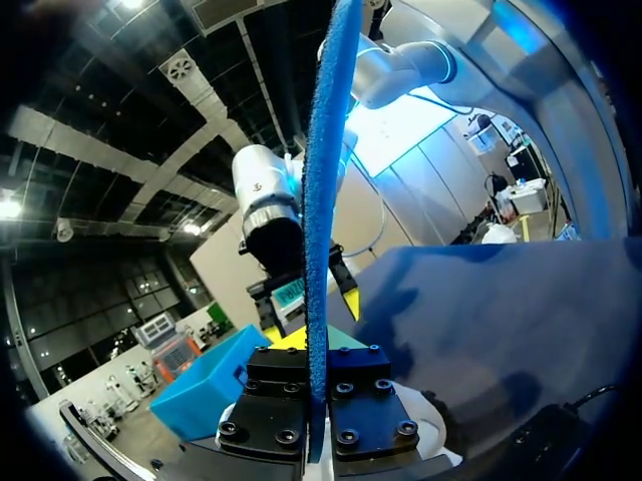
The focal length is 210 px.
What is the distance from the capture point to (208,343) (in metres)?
6.763

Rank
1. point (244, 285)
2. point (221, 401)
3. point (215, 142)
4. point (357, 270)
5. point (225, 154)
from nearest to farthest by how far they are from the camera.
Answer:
point (221, 401) → point (357, 270) → point (244, 285) → point (215, 142) → point (225, 154)

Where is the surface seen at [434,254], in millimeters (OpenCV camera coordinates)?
(342, 25, 562)

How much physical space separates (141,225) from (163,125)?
378.5cm

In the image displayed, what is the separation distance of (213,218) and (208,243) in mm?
5993

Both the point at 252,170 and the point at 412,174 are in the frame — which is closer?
the point at 252,170

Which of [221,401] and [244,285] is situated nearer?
[221,401]

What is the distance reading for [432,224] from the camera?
6.866 feet

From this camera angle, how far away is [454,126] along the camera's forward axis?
213.0cm

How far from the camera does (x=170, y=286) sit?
23.711ft

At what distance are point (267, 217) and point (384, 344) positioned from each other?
0.312 metres

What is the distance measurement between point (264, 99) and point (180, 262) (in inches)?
271.98

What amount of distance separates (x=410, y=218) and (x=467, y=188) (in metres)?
0.955

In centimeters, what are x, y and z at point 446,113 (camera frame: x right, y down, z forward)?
(111.6, -115.4, 133.6)

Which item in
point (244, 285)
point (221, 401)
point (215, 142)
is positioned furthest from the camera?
point (215, 142)

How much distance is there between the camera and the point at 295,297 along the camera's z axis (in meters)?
1.738

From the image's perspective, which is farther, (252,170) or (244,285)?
(244,285)

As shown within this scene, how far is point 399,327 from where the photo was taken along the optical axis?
37.7cm

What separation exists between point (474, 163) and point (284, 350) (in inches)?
124.61

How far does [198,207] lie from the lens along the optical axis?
7323 mm

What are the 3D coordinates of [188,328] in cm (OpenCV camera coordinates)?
(-514.7, 324.6, 672.6)

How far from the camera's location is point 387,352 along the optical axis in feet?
1.078

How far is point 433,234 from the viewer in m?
2.113
